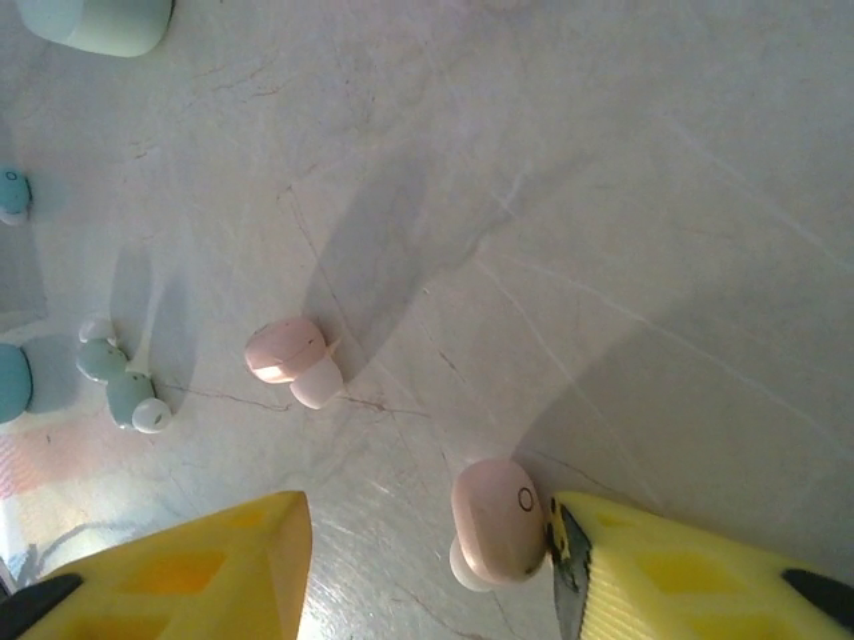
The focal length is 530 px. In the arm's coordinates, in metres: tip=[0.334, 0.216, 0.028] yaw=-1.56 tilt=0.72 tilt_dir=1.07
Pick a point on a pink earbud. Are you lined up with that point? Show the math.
Pink earbud: at (497, 520)
Spot straight below the gripper: (444, 509)
Gap right in the image ≈ 0.010 m
Gap up in the image ≈ 0.001 m
Image right, in the arm's axes = (cos(yaw), sin(yaw)) = (cos(-1.56), sin(-1.56)) = (0.011, -1.000)
Image up, in the arm's axes = (-sin(yaw), cos(yaw)) = (1.000, 0.011)
Move = gap right * image right + gap up * image up = 0.010 * (0.011, -1.000) + 0.001 * (1.000, 0.011) = (0.001, -0.010) m
New position = tip + move = (0.334, 0.216) + (0.001, -0.010) = (0.335, 0.206) m
Length of the move = sqrt(0.001^2 + (-0.010)^2) = 0.010 m
Lined up (within 0.02 m)? 0.010 < 0.02, so yes
